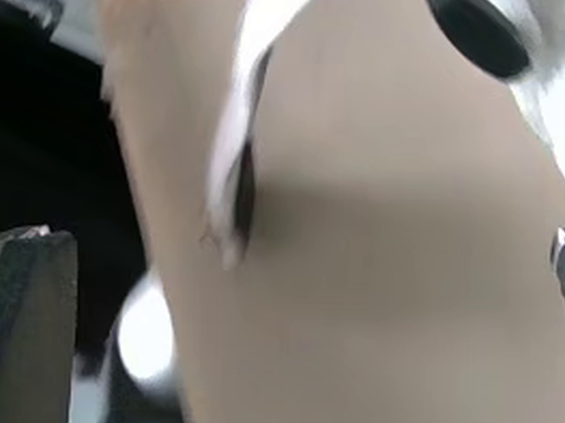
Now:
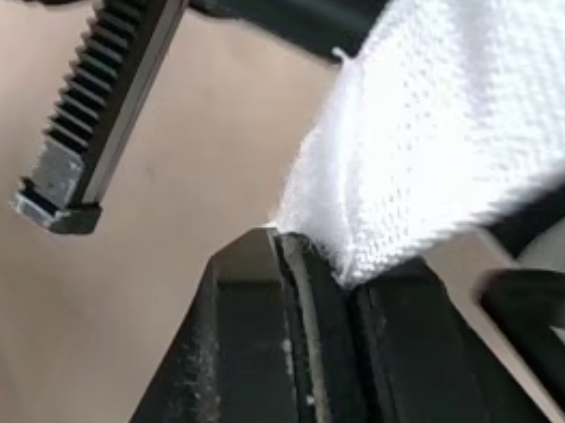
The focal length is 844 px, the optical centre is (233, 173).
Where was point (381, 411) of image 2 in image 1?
on the gripper
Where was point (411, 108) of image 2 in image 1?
out of view
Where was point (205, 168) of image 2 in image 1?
out of view
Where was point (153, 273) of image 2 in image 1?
out of view
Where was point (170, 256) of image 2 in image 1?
out of view
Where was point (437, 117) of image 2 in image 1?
out of view
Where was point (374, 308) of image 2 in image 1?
on the gripper
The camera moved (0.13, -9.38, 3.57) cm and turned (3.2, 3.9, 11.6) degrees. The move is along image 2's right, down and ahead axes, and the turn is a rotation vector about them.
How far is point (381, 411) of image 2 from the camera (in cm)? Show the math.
Same point in image 1: it moves with the camera, so can't triangulate
Estimated depth ≈ 6.3 cm
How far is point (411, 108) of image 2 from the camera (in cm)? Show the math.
Same point in image 1: out of view, so can't triangulate
Estimated depth ≈ 7.6 cm
